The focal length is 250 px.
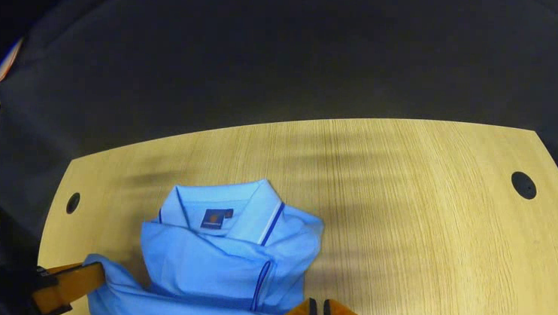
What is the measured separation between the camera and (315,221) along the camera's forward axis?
0.257 meters

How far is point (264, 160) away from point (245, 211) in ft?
0.325

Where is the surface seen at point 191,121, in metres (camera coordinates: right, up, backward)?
(-0.152, 0.074, -0.395)

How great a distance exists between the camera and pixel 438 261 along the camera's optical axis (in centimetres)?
19.6

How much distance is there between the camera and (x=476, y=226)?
21.1cm

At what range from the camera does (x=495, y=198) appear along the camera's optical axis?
229 mm

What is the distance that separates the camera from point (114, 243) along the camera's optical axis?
301mm

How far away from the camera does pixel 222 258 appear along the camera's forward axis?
0.240 metres

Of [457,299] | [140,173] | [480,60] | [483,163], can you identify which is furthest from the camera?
[140,173]

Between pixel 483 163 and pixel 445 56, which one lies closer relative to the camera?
pixel 445 56

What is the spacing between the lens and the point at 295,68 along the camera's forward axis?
10.93 inches

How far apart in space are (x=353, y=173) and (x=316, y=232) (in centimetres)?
11.4

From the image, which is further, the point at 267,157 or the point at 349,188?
the point at 267,157

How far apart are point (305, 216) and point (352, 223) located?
0.055 metres

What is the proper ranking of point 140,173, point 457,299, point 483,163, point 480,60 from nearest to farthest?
point 457,299, point 480,60, point 483,163, point 140,173

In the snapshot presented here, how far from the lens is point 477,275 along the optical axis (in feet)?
0.555

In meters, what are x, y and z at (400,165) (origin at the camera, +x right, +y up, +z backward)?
(0.166, -0.008, -0.301)

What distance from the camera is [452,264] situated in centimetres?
18.9

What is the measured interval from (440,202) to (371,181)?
0.097 m

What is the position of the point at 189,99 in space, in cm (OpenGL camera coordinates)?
(-13.6, 10.3, -33.6)

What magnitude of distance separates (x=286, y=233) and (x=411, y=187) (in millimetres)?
173

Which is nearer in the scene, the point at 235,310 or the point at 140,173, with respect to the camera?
the point at 235,310

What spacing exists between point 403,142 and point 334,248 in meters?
0.211
